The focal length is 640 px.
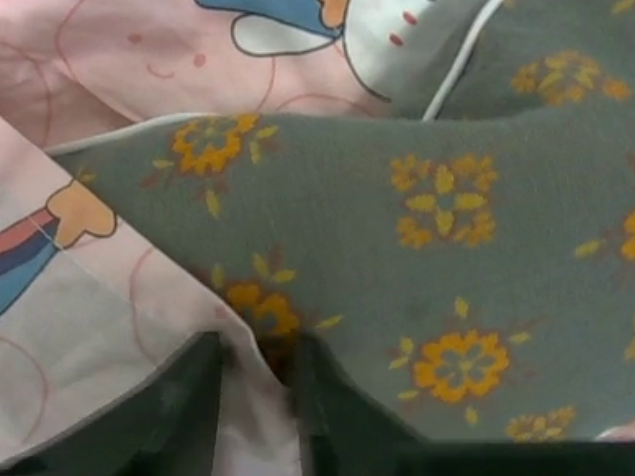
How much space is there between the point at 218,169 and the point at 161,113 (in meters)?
0.062

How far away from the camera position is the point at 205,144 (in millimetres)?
148

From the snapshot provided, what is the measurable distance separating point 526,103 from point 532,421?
0.264ft

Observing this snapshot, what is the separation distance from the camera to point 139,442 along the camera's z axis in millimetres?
82

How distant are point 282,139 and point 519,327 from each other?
70mm

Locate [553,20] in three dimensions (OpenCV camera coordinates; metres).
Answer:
(0.062, -0.057, 0.175)

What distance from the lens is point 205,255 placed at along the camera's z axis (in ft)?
0.463

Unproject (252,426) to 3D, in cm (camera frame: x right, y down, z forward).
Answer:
(-1.5, 4.4, 14.6)

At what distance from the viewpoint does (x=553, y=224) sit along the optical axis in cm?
14.4

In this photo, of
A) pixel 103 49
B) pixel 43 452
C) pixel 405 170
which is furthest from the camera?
pixel 103 49

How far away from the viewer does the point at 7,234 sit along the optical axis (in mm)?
151

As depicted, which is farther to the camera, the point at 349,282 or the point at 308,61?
the point at 308,61

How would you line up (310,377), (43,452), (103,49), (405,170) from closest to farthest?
(43,452), (310,377), (405,170), (103,49)

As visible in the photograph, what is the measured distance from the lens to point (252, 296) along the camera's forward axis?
141 mm

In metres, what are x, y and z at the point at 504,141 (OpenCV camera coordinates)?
(0.041, -0.021, 0.143)

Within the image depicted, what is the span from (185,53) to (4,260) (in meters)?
0.083

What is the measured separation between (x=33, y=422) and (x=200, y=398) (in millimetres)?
64

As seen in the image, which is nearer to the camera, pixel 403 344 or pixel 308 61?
pixel 403 344

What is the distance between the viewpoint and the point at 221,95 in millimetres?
200

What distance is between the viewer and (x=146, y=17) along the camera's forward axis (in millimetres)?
186

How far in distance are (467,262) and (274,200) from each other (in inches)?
1.76

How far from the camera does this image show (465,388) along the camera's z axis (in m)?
0.156
